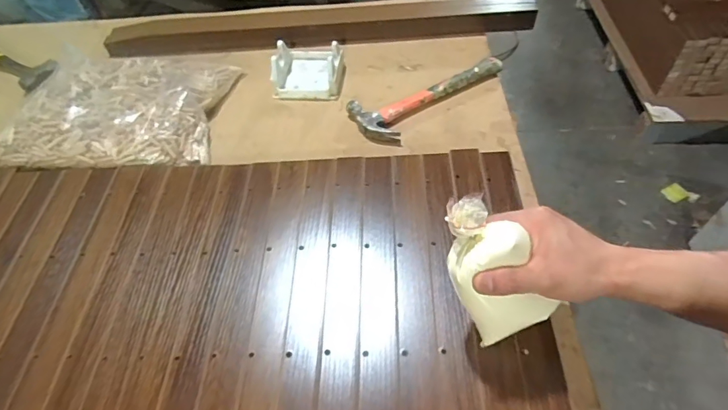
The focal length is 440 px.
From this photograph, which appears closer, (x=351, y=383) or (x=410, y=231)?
(x=351, y=383)

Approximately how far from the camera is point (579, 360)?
17.58 inches

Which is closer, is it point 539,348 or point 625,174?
point 539,348

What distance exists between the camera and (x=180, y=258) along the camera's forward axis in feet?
1.737

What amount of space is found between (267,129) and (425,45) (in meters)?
0.321

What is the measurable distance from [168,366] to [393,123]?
44.4cm

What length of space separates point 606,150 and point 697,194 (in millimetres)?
332

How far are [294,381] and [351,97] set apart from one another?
45.5 centimetres

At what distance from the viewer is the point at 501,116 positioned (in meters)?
0.662

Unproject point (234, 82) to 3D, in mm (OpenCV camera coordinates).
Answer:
(-221, -209, 752)

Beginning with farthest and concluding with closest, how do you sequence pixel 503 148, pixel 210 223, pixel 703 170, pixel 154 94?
pixel 703 170 > pixel 154 94 > pixel 503 148 > pixel 210 223

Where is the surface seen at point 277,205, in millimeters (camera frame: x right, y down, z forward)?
(-112, 0, 566)

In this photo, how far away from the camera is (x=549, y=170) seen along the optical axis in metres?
1.637

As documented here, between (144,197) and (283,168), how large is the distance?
0.620ft

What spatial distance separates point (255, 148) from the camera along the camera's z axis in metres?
0.674

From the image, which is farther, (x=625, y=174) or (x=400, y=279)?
(x=625, y=174)

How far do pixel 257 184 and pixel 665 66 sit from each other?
167.2 cm

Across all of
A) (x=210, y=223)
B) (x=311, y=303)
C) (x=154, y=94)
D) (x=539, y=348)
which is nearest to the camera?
(x=539, y=348)

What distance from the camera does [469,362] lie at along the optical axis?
1.420 ft

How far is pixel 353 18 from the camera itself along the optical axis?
30.64 inches

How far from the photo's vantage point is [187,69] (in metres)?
0.732

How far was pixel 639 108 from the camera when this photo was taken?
1.772m

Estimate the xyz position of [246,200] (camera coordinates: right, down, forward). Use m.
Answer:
(-0.153, -0.006, 0.576)
